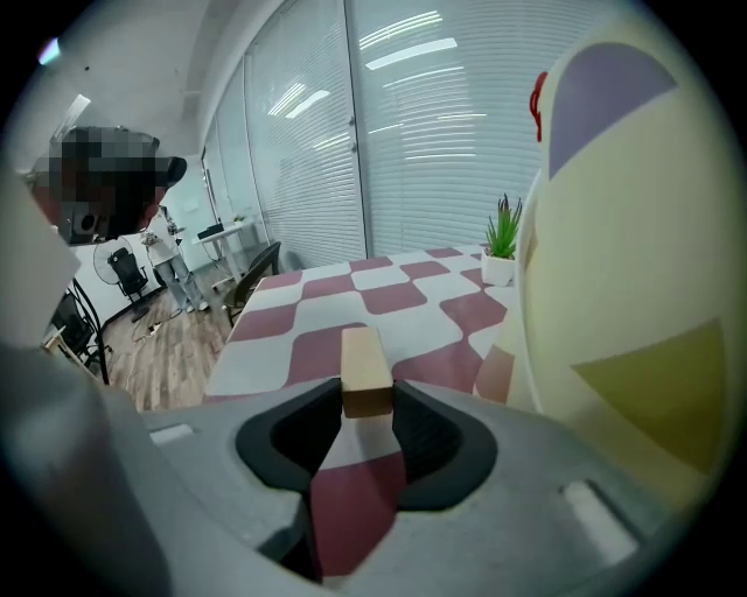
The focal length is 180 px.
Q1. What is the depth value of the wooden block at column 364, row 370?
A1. 11.6 centimetres.

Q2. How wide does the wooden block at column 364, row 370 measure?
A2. 3.3 centimetres.

